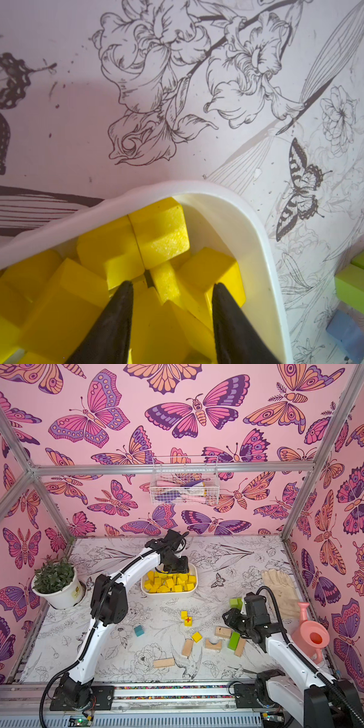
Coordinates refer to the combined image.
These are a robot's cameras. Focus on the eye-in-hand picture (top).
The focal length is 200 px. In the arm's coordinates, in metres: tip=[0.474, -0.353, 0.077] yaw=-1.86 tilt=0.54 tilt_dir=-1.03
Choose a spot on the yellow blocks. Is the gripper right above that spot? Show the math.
Yellow blocks: at (160, 232)
Where the gripper would land: (158, 269)
Error right in the image ≈ 0.000 m
Error up in the image ≈ 0.021 m
Image right, in the arm's axes = (cos(yaw), sin(yaw)) = (cos(-1.86), sin(-1.86)) = (-0.285, -0.958)
Image up, in the arm's axes = (-sin(yaw), cos(yaw)) = (0.958, -0.285)
Move = error right × image right + error up × image up = 0.000 × (-0.285, -0.958) + 0.021 × (0.958, -0.285) = (0.020, -0.006) m
New position = tip + move = (0.474, -0.353) + (0.020, -0.006) = (0.494, -0.359) m
Distance to move = √(0.020² + (-0.006)²) = 0.021 m
Lined up (within 0.02 m)? 0.021 ≥ 0.02, so no
